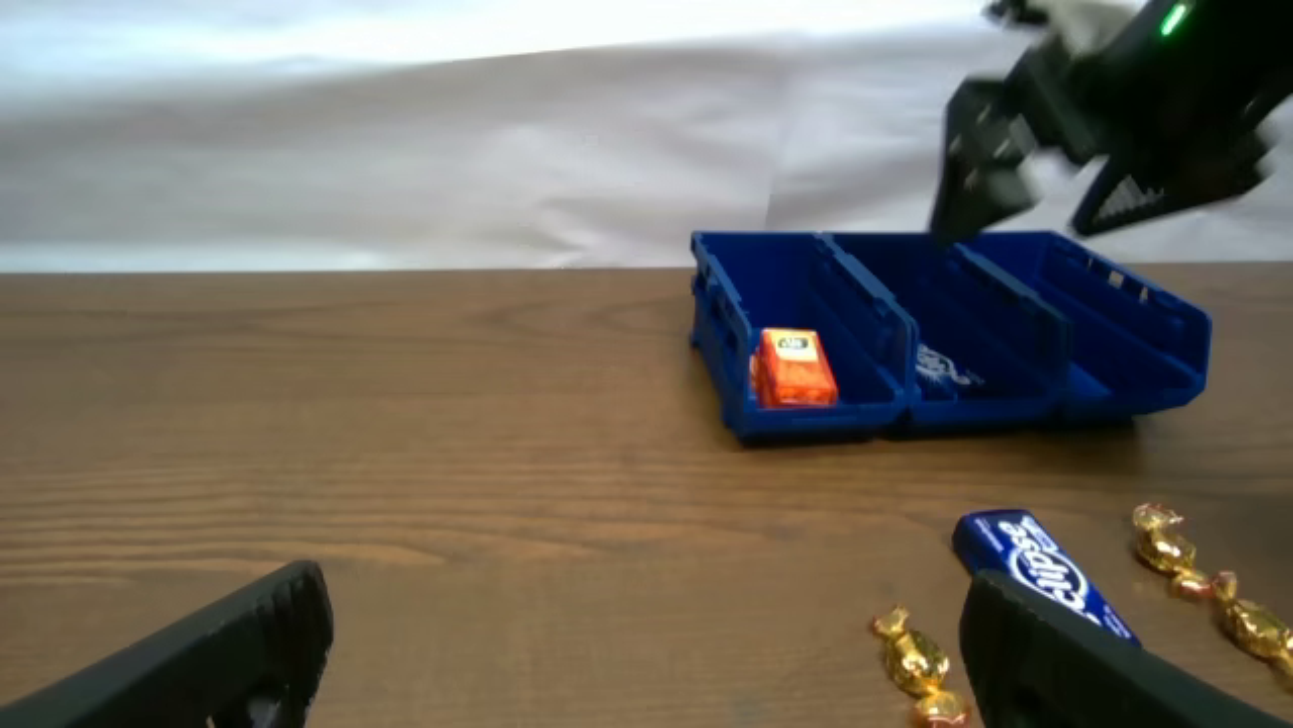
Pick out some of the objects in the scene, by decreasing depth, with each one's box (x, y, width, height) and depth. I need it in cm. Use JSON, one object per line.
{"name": "blue plastic bin", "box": [691, 233, 519, 208], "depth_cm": 41.3}
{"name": "small orange box", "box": [752, 328, 86, 80], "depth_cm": 39.2}
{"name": "blue candy pack", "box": [952, 510, 187, 135], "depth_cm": 30.3}
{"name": "gold wrapped candy", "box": [1131, 504, 162, 175], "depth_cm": 29.4}
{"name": "gold wrapped candy", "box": [873, 607, 97, 121], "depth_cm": 27.6}

